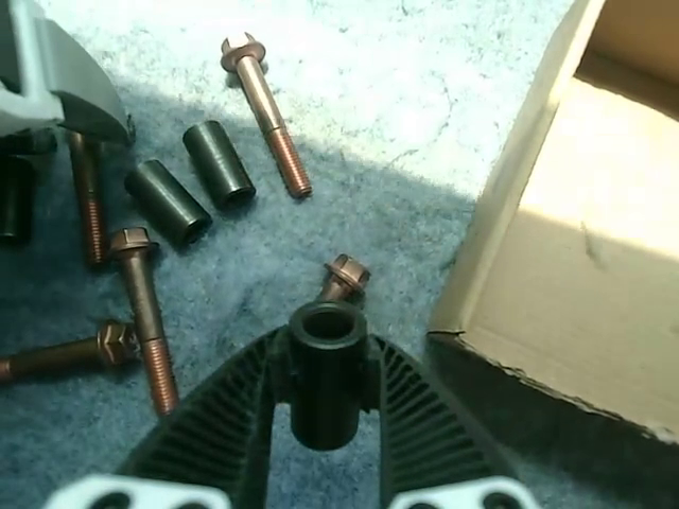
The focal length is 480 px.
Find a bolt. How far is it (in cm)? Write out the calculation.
Location: (244, 52)
Endpoints: (236, 35), (288, 192)
Span in pixels = sqrt((288 - 236)**2 + (192 - 35)**2) = 165 px
True span ~ 6.9 cm
Depth = focal length * true span / span in pixels = 480 * 6.9 / 165 = 20.1 cm
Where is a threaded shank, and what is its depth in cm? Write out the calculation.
Location: (293, 174)
Endpoints: (274, 129), (304, 197)
Span in pixels = sqrt((304 - 274)**2 + (197 - 129)**2) = 74 px
True span ~ 3.1 cm
Depth = focal length * true span / span in pixels = 480 * 3.1 / 74 = 20.1 cm
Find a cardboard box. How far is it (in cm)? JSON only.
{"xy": [562, 291], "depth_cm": 19.8}
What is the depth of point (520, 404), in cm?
19.1
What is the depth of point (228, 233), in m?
0.202
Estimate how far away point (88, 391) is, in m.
0.191
